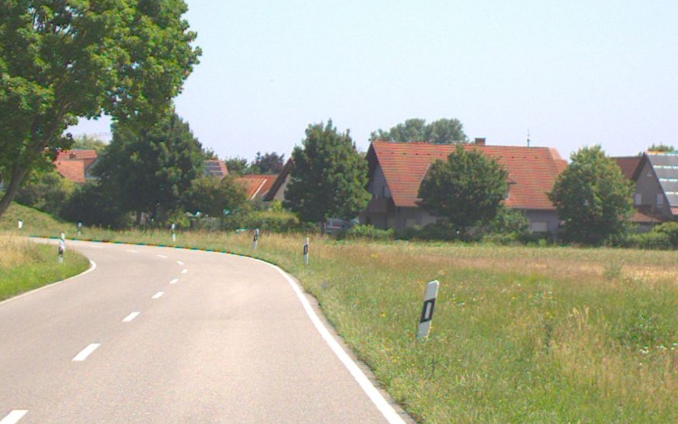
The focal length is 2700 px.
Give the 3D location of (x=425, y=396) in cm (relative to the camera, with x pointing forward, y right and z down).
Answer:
(2285, 73, 155)

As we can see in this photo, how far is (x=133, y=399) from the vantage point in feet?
75.4

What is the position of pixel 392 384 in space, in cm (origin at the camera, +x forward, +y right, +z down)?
(2538, 50, 161)

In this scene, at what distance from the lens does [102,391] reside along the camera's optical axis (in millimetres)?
24185

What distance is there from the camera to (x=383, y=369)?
27482 mm

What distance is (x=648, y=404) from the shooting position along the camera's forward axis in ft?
68.5

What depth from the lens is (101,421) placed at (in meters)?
20.1

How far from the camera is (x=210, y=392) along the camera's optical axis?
24198 mm

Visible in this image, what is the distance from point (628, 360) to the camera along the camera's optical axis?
26636 millimetres

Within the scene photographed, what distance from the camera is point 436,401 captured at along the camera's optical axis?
21732mm

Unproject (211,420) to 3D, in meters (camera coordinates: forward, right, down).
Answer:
(20.37, -0.97, 1.57)

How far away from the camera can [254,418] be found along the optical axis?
68.5 feet
